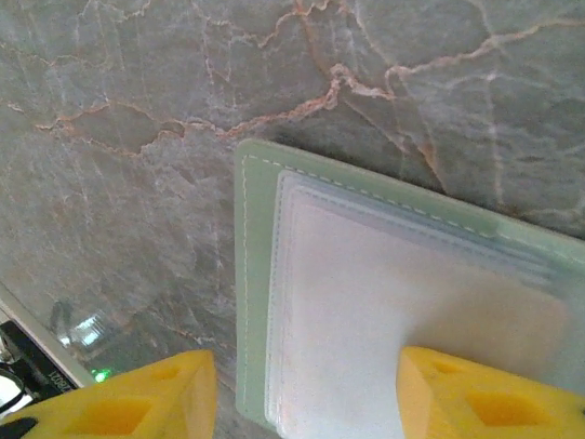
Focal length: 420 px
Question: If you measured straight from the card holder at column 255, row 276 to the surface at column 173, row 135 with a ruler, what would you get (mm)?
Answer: 48 mm

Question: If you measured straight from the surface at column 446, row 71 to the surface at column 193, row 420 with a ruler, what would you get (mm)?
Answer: 77 mm

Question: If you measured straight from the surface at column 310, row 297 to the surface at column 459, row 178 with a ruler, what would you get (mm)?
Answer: 49 mm

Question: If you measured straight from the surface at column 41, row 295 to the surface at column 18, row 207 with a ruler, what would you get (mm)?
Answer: 73 mm

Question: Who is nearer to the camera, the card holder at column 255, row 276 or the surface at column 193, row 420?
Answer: the surface at column 193, row 420

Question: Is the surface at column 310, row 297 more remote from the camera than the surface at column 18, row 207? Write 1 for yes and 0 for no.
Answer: 0

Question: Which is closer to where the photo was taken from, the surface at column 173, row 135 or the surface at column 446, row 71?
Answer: the surface at column 446, row 71

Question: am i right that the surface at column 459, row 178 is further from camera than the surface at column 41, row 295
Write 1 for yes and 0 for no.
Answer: 0

